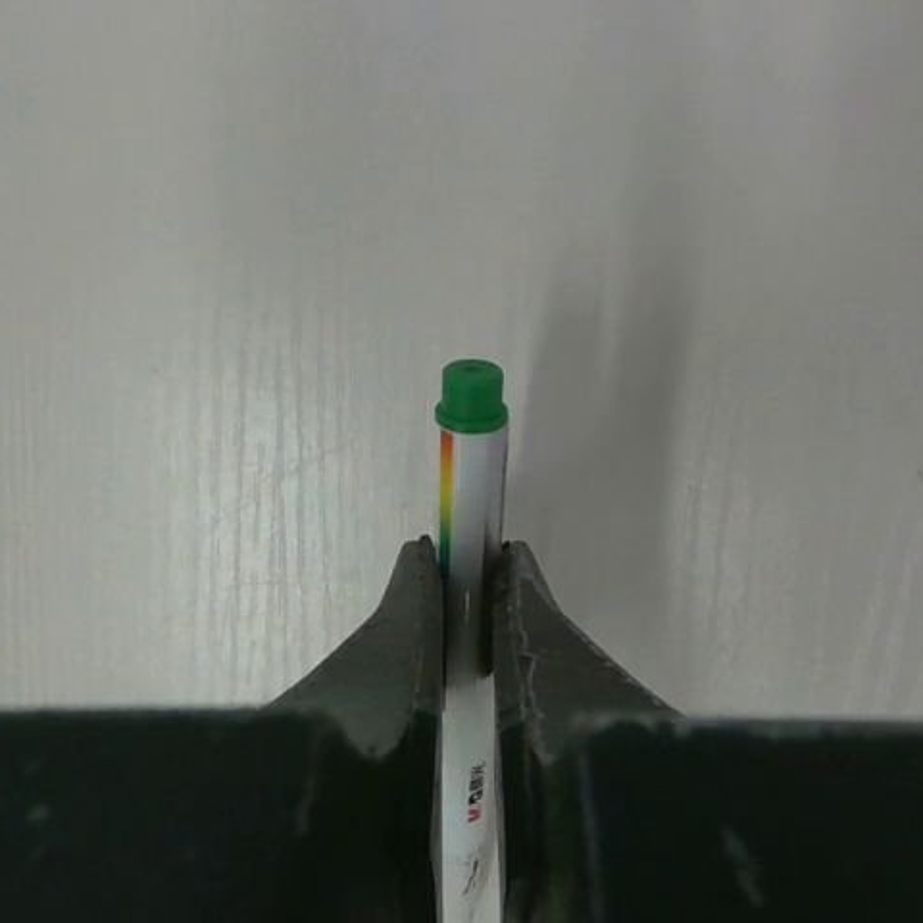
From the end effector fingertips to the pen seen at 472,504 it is 2.8 centimeters.
